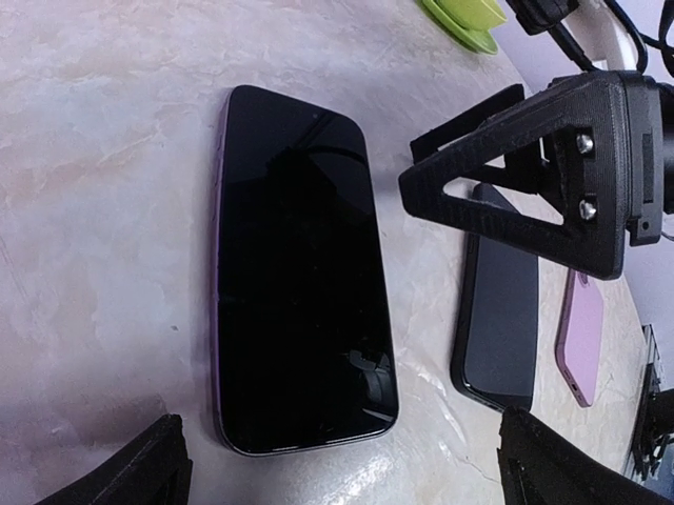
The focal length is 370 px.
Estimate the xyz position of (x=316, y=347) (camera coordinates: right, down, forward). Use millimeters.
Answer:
(-8, 33, 126)

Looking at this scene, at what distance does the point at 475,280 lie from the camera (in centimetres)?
19.6

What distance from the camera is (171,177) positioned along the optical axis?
12.7 cm

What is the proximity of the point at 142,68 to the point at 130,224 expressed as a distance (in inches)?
3.00

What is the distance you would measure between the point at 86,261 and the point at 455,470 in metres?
0.175

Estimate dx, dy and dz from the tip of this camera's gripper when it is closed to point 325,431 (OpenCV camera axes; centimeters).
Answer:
(-0.5, 1.0, 2.2)

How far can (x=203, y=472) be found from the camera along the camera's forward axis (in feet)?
0.314

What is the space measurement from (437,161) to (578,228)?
0.169 ft

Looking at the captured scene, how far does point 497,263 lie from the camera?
0.213 m

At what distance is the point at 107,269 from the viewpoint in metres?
0.103

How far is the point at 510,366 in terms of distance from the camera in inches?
7.37

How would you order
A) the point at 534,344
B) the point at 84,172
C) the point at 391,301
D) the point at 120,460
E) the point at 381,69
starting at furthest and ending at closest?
the point at 381,69 → the point at 534,344 → the point at 391,301 → the point at 84,172 → the point at 120,460

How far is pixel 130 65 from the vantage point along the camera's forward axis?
5.15 inches

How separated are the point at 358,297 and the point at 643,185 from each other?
0.117 m

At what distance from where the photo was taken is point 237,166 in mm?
134

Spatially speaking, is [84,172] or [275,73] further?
[275,73]

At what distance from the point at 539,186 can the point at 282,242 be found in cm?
15.3

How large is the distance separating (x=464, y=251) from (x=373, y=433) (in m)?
0.125

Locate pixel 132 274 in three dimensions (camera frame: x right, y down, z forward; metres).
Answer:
(-0.066, 0.007, 0.107)

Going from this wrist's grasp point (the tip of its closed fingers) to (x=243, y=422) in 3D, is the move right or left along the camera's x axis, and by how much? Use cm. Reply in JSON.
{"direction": "left", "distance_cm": 3.0}

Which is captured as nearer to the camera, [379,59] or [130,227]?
[130,227]

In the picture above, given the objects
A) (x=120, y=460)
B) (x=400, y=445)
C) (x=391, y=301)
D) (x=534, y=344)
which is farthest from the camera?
(x=534, y=344)

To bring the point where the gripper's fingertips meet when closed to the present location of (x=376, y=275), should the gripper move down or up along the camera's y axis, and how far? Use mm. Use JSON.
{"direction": "up", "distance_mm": 42}

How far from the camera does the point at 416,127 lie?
0.234 meters

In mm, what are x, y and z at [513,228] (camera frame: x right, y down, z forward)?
(57, -8, 112)

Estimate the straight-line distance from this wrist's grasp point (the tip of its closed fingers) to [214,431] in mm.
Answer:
41

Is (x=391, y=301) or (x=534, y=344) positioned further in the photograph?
(x=534, y=344)
